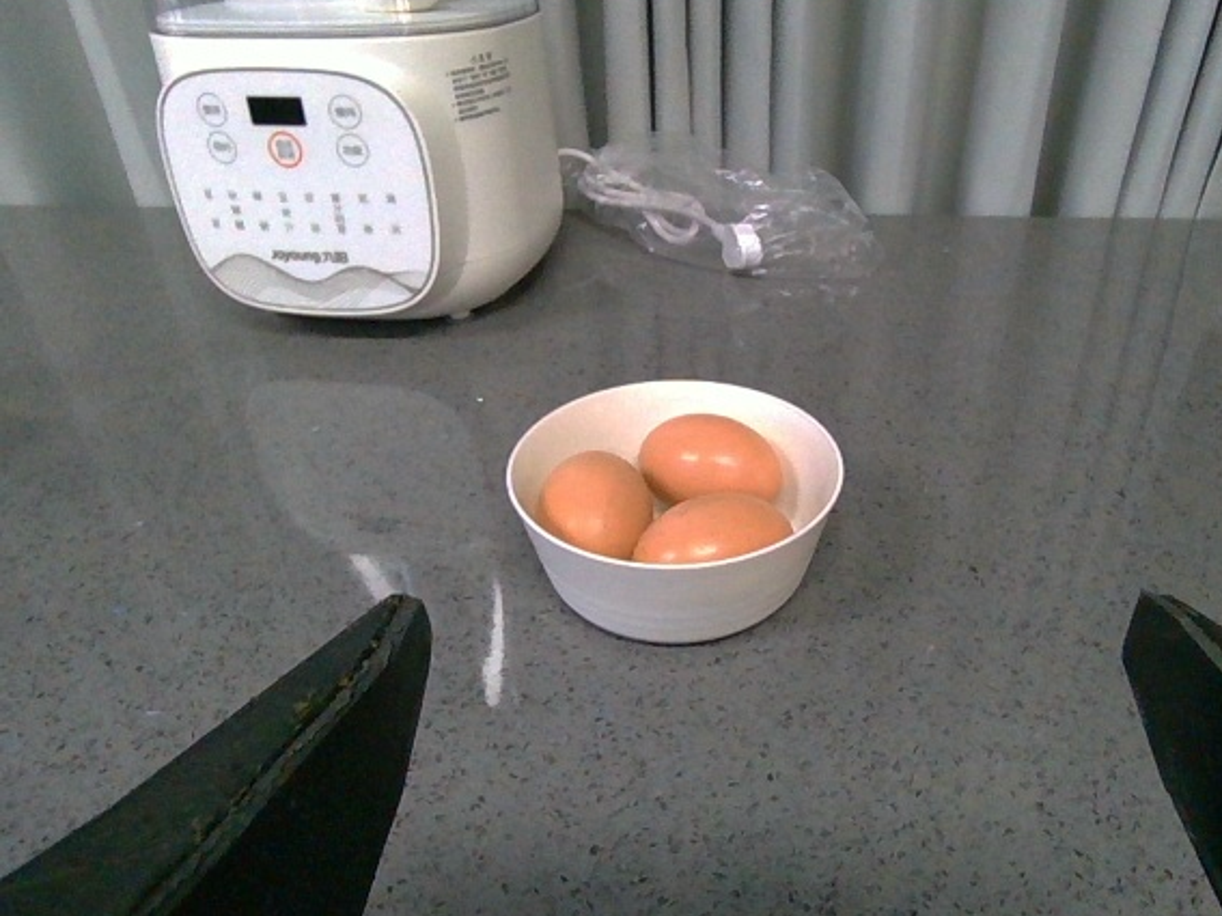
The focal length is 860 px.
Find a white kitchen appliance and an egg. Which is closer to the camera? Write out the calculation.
White kitchen appliance: at (356, 126), depth ~ 43.3 cm
Egg: at (720, 524), depth ~ 27.9 cm
Depths: 27.9 < 43.3
Closer to the camera: egg
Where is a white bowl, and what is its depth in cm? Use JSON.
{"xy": [639, 600], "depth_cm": 27.0}
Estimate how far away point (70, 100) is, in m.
0.75
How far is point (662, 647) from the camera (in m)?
0.29
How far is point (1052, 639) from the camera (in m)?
0.29
